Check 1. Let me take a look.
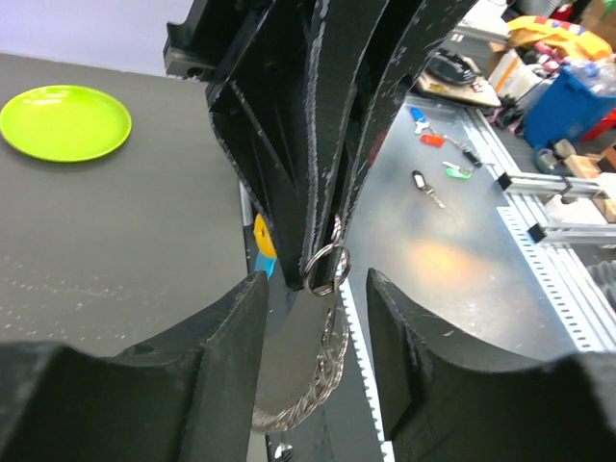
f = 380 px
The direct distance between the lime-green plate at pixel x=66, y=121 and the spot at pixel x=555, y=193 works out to 0.867 m.
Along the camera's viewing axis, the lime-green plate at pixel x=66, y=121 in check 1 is 0.512 m out.
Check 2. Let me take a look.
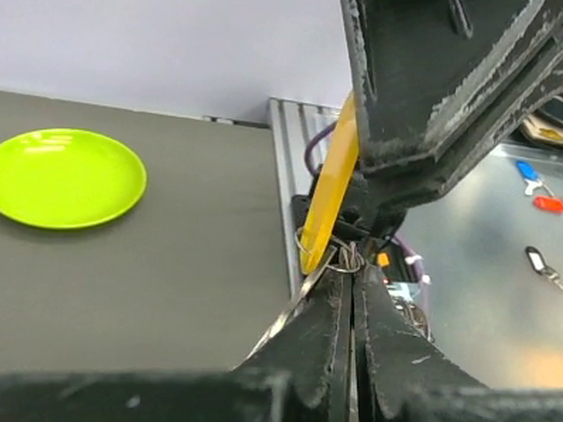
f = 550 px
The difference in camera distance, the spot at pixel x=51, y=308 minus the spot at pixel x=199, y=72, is -0.264 m.
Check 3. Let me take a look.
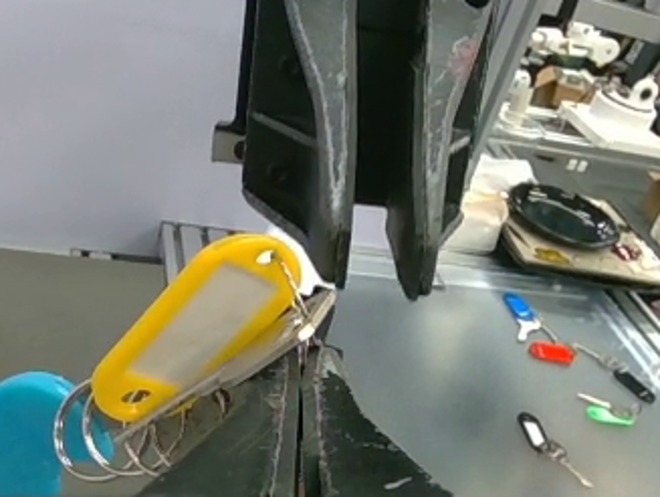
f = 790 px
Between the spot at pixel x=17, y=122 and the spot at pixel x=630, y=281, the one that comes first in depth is the spot at pixel x=17, y=122.
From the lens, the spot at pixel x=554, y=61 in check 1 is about 2.546 m away.
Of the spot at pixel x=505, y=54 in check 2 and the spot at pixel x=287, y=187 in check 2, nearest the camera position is the spot at pixel x=505, y=54 in check 2.
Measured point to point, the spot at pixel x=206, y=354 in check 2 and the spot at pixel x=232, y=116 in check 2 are 0.412 m apart.
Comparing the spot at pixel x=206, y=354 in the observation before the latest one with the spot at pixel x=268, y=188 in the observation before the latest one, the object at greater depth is the spot at pixel x=268, y=188 in the observation before the latest one.
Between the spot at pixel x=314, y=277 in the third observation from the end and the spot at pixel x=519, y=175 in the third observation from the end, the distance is 0.716 m.
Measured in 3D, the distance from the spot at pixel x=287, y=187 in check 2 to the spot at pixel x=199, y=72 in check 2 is 0.209 m.
